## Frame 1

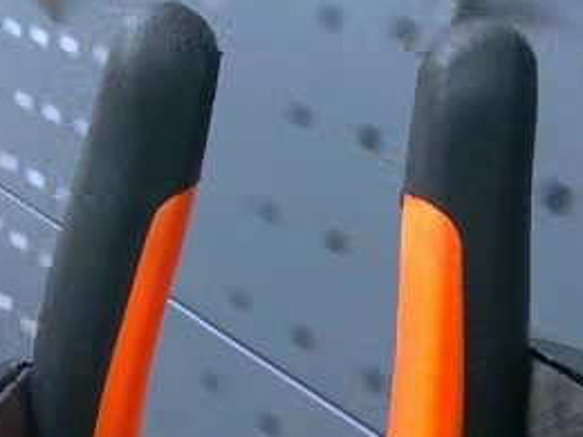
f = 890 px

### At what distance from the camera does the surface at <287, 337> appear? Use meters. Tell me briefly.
Approximately 0.219 meters.

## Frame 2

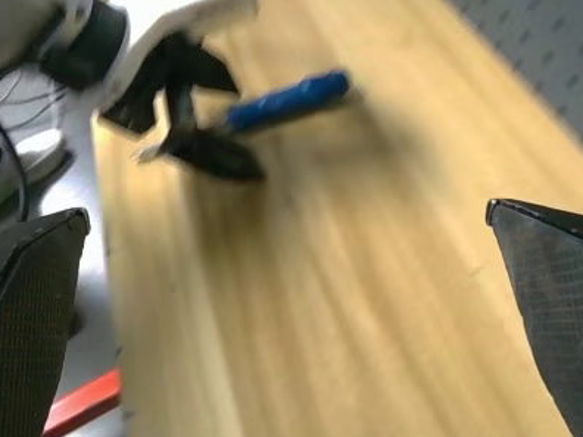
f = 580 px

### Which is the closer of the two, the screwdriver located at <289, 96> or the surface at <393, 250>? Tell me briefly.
The surface at <393, 250> is the nearer one.

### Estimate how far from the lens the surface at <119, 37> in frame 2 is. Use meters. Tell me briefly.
I'd say 0.268 meters.

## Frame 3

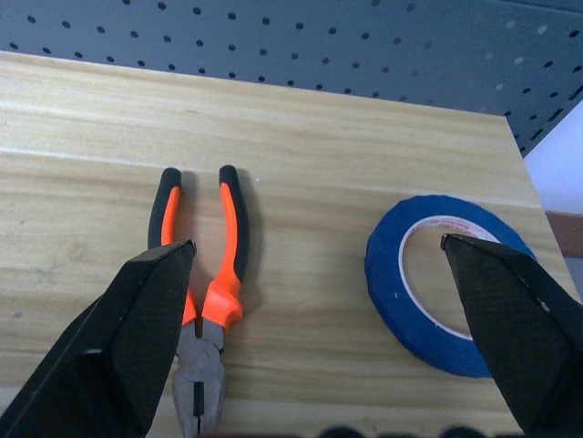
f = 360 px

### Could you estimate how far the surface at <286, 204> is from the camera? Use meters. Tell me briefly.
Its depth is about 0.228 meters.

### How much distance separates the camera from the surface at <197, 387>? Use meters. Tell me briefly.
0.153 meters or so.

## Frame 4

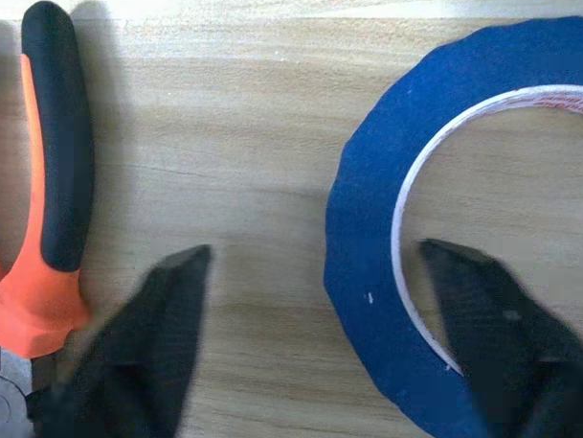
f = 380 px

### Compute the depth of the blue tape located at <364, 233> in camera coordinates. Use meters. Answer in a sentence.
The camera is 0.104 meters from the blue tape located at <364, 233>.

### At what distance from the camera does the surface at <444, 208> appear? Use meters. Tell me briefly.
0.112 meters, roughly.

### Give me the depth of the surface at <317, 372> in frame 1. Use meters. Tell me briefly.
0.211 meters.

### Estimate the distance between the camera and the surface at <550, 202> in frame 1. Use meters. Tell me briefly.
I'd estimate 0.180 meters.

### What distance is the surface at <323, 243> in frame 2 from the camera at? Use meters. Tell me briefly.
That's 0.326 meters.

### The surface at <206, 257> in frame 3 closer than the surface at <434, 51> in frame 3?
Yep.

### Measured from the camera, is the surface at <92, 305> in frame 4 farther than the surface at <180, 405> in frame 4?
Yep.

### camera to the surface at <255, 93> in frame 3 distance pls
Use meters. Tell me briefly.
0.281 meters.

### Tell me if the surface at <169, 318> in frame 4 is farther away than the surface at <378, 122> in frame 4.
Nope.

